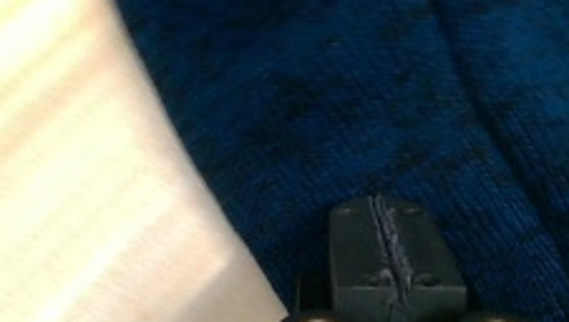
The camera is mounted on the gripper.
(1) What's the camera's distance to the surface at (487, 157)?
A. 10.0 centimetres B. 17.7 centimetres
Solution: A. 10.0 centimetres
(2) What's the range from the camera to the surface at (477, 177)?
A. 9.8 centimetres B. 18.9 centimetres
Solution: A. 9.8 centimetres
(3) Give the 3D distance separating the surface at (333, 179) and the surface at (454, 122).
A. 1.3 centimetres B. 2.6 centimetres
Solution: B. 2.6 centimetres
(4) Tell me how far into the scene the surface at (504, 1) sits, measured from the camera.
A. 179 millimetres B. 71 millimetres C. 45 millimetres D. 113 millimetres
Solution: D. 113 millimetres
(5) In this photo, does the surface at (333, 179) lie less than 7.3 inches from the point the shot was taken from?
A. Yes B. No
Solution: A. Yes
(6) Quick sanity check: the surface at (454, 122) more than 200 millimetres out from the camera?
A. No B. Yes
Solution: A. No
